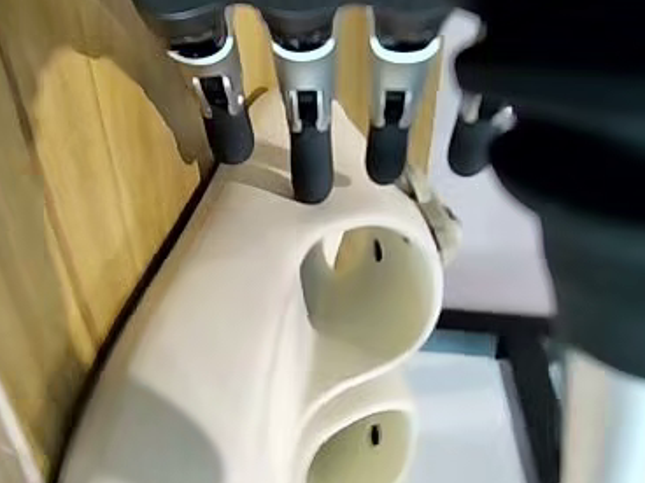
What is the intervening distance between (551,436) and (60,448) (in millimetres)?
214

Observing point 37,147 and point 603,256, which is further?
point 37,147

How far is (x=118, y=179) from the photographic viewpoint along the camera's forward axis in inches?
5.28

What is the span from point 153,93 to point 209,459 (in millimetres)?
91

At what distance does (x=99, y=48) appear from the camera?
0.12 meters

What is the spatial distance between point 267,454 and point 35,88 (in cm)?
9.1

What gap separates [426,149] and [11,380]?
0.20m

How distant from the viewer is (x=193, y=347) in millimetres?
130

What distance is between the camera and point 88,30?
12.0 centimetres

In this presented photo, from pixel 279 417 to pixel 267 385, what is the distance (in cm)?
1.9

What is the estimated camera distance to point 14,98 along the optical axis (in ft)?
0.33

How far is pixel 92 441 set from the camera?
0.12m

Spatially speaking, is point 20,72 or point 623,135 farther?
point 20,72

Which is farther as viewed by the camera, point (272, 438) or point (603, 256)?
point (272, 438)

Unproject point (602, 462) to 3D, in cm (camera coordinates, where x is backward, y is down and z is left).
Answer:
(-8.3, 3.6, -4.6)

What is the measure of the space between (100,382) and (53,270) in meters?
0.03

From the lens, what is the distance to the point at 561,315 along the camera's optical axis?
0.07 metres

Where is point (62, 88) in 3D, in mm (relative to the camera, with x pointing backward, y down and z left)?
(-113, -29, 49)

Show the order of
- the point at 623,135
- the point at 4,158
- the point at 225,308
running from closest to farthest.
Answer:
the point at 623,135, the point at 4,158, the point at 225,308

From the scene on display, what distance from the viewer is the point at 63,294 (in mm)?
116

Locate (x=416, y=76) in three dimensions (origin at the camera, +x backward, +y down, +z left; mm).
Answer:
(-104, -32, -18)

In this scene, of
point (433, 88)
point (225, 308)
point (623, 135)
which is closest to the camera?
point (623, 135)

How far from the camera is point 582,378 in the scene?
76mm
